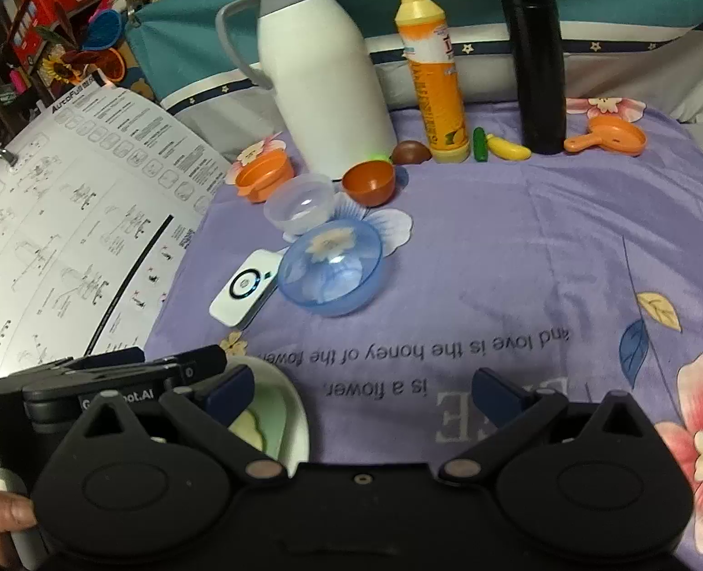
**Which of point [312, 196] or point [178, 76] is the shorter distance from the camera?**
It looks like point [312, 196] is nearer.

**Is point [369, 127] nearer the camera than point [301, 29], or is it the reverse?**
Closer: point [301, 29]

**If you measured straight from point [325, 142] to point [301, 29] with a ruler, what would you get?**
Just about 158 mm.

